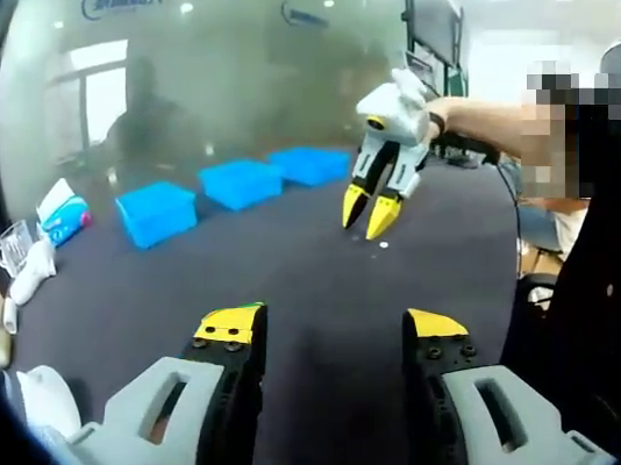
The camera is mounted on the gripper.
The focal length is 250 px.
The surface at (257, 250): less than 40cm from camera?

yes

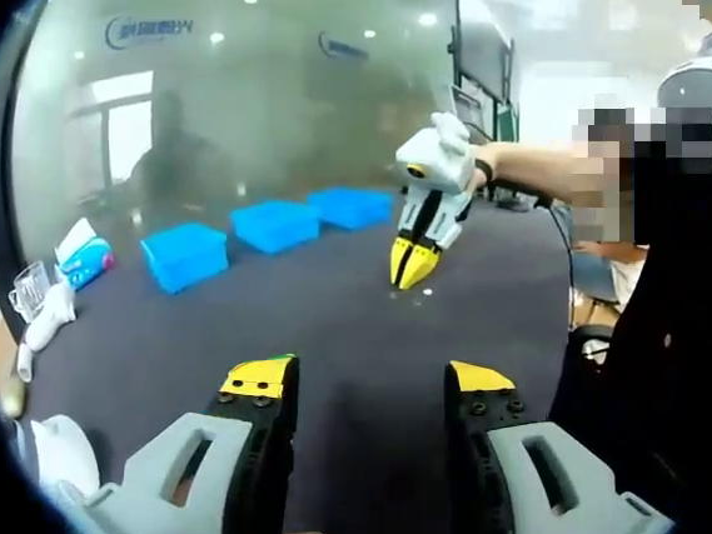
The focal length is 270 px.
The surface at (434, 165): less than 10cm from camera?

no

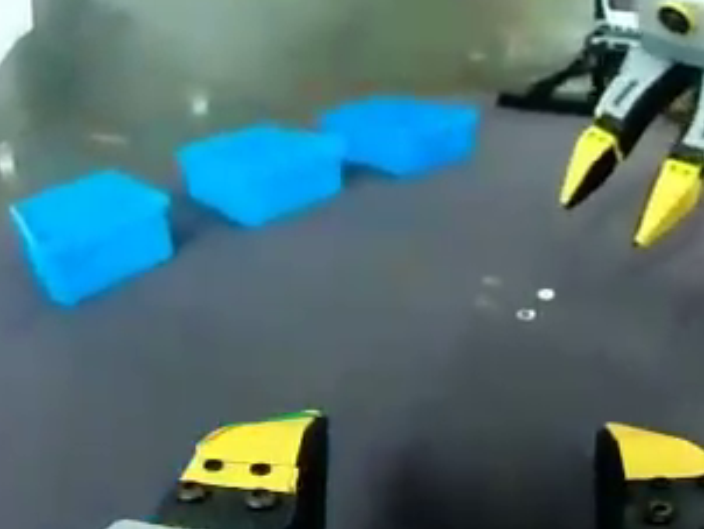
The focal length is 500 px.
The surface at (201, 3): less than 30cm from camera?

no

